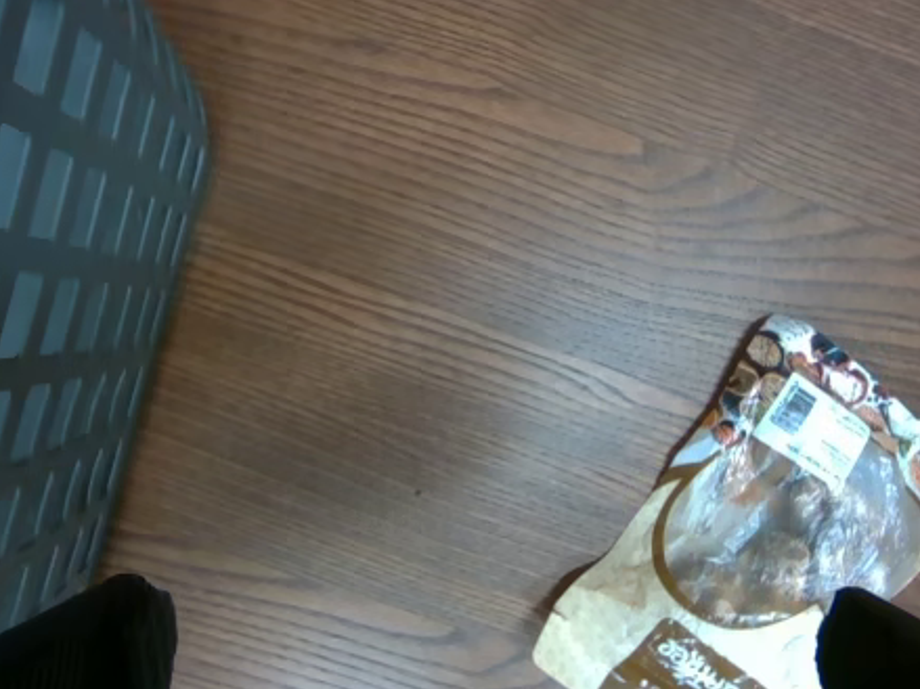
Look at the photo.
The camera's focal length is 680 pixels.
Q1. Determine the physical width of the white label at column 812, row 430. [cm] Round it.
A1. 5 cm

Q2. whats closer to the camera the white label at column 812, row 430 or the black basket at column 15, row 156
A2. the black basket

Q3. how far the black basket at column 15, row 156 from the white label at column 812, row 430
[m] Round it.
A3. 0.35 m

